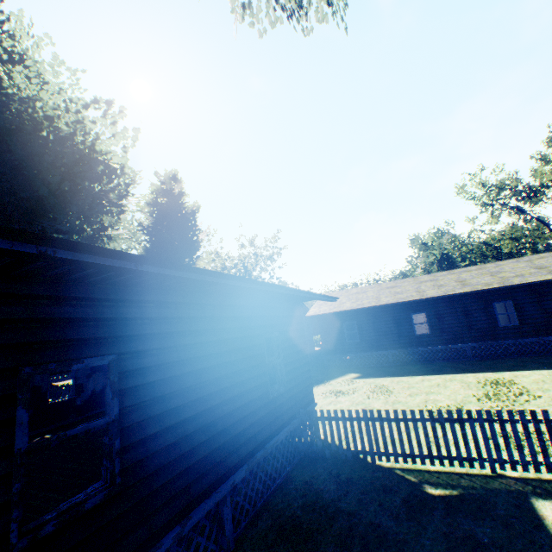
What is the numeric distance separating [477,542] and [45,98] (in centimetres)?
2395

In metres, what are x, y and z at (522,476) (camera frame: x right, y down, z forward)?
(5.09, 4.14, 5.70)

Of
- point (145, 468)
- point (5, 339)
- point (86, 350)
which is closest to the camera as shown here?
point (5, 339)

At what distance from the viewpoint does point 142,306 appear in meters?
4.15

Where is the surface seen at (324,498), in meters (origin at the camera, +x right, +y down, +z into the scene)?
(1.03, 4.71, 5.86)

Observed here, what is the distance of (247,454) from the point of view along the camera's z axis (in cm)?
564

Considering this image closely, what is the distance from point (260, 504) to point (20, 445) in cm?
500

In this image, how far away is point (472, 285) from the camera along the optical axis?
61.1ft

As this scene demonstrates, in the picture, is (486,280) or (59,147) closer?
(59,147)

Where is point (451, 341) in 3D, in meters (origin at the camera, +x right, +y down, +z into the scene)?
(12.10, 4.55, 19.03)

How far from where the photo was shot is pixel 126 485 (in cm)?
342

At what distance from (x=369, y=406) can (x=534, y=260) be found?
18.5 meters

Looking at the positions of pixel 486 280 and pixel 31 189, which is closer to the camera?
pixel 31 189

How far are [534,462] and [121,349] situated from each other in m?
8.17

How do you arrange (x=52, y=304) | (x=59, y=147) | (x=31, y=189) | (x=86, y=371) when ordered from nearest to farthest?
1. (x=52, y=304)
2. (x=86, y=371)
3. (x=59, y=147)
4. (x=31, y=189)

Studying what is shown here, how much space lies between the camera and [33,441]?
9500mm

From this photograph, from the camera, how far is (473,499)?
5.21m

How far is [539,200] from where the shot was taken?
34156 millimetres

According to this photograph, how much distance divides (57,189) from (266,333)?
53.8ft

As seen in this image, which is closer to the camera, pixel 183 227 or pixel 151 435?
pixel 151 435

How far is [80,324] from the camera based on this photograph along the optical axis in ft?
10.9

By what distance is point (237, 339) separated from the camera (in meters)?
6.16

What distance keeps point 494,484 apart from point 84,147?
22.0 meters
